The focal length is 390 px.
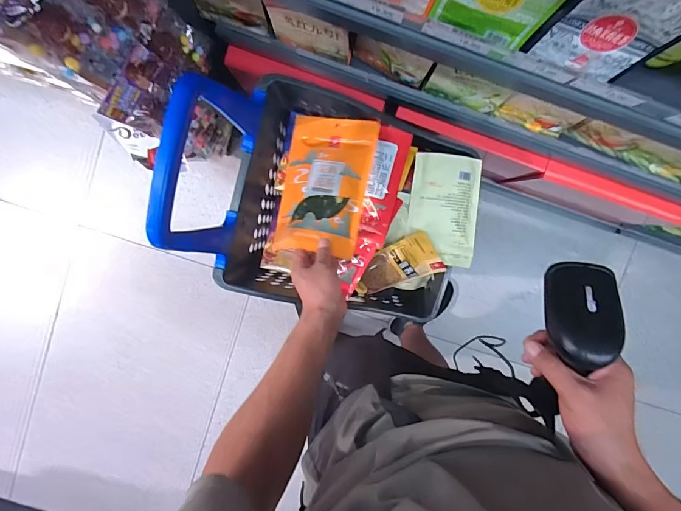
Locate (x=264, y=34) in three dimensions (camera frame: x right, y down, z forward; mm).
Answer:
(-147, -427, 762)

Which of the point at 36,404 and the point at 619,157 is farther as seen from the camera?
the point at 36,404

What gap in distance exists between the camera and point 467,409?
0.439 metres

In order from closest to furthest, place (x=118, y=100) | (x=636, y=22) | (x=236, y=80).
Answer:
(x=636, y=22) → (x=118, y=100) → (x=236, y=80)

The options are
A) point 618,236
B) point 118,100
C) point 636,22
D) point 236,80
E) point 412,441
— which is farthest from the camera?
point 618,236

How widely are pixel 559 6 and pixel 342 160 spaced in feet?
1.097

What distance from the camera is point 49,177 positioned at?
122.2cm

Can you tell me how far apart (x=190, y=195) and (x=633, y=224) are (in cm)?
137.9

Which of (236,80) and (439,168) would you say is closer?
(439,168)

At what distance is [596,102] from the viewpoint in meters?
0.582

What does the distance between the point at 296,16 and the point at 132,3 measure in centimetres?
25.5

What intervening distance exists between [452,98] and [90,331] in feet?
4.383

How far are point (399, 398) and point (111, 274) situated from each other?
1.175m

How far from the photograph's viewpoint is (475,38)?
53.4 centimetres

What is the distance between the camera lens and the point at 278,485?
0.421 meters

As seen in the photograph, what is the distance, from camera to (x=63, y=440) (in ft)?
4.522

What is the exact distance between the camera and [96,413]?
4.557 ft

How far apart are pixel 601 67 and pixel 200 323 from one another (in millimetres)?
1255

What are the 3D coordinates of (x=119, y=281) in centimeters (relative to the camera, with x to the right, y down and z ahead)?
(-73.6, 8.5, 130.9)

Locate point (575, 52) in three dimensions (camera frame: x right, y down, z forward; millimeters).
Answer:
(303, -263, 508)

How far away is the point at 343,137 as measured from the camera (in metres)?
0.643

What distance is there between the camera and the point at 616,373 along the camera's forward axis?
0.354m

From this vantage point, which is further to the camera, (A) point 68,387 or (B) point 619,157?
(A) point 68,387
